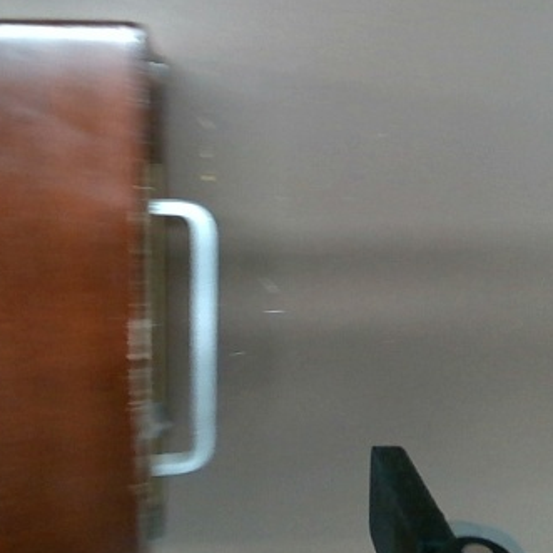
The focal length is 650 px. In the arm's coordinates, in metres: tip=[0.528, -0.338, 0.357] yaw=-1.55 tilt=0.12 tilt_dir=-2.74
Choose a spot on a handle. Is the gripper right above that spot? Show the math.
Handle: at (202, 226)
Where the gripper would land: (186, 205)
Offset right in the picture ≈ 0.011 m
Offset up in the picture ≈ 0.006 m (measured parallel to the ground, though from here the point appears below the landing spot)
Picture right, in the arm's axes = (cos(yaw), sin(yaw)) = (cos(-1.55), sin(-1.55)) = (0.021, -1.000)
Picture up, in the arm's axes = (-sin(yaw), cos(yaw)) = (1.000, 0.021)
Move = offset right × picture right + offset up × picture up = 0.011 × (0.021, -1.000) + 0.006 × (1.000, 0.021) = (0.006, -0.011) m
Target = tip + move = (0.528, -0.338) + (0.006, -0.011) = (0.534, -0.349) m
Distance to move = √(0.006² + (-0.011)²) = 0.013 m
Lined up (within 0.02 m)? 0.013 < 0.02, so yes
